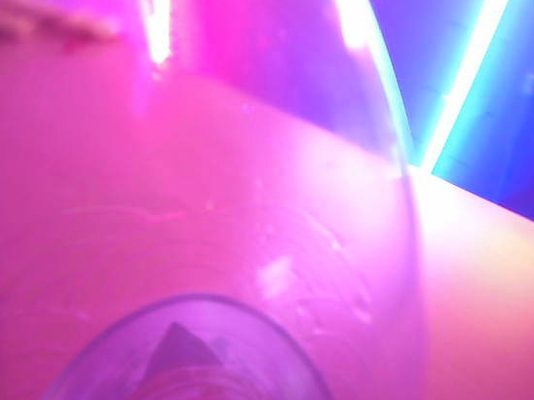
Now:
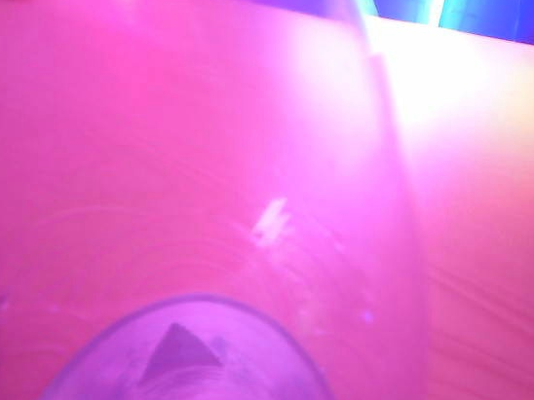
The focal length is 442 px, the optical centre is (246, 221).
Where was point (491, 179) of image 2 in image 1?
[465, 323]
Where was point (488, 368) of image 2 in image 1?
out of view
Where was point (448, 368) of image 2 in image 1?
out of view
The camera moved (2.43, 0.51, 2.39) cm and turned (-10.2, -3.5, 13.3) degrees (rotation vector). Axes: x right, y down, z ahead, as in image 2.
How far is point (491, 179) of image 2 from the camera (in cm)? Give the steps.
In image 1: (465, 323)
Lens distortion: small
Corrected for the turn = (465, 323) rotated by (10.2, 3.5, -13.3) degrees = (505, 189)
Parallax in x = 505 − 491 = 14 px
Pixels from centre = 505 − 246 = 259 px
Depth = (focal length × move right − pixels from centre × move ahead) ÷ parallax = (442 × 2.43 − 259 × 2.39) ÷ 14 = (1074.06 − 619.01) ÷ 14 = 455.05 ÷ 14 = 32.5 cm
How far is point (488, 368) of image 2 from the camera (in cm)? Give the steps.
In image 1: out of view, so can't triangulate
Estimated depth ≈ 22.5 cm
